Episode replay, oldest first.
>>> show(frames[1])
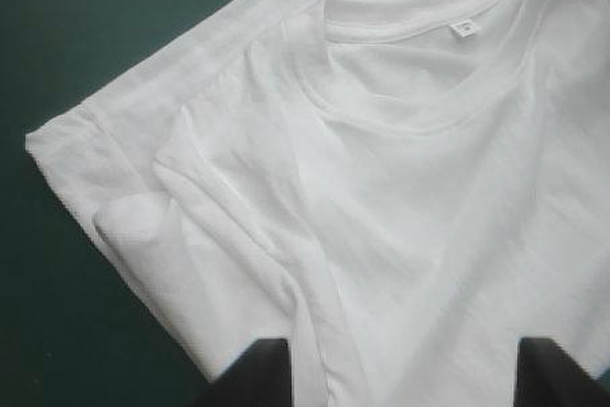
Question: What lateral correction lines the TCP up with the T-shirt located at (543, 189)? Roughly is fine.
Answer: Approximately 8 cm right.

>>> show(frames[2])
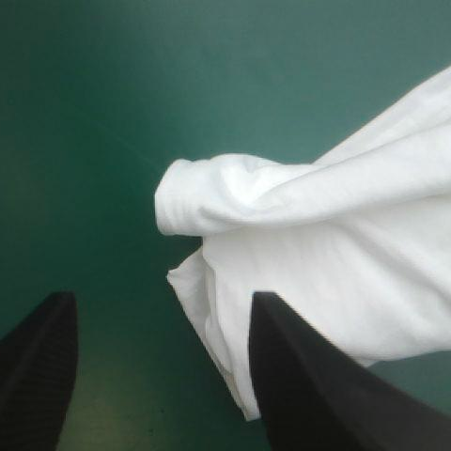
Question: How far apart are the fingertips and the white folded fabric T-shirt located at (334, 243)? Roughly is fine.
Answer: Close to 17 cm.

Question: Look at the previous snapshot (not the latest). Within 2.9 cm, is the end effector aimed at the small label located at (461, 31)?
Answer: Nope.

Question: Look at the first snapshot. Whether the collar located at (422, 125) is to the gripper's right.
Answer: Yep.

